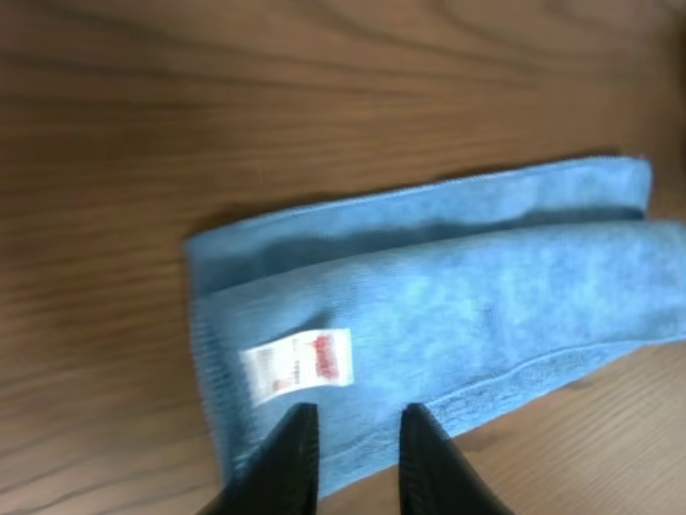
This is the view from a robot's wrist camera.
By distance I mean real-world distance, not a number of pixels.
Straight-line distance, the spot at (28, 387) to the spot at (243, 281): 8.1 cm.
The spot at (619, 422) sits 29.6 cm from the camera.
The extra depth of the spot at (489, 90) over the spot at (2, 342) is 11.2 cm.
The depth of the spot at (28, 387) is 16.2 cm.
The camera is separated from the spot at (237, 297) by 17.1 cm.
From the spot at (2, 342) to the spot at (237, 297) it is 7.9 cm.
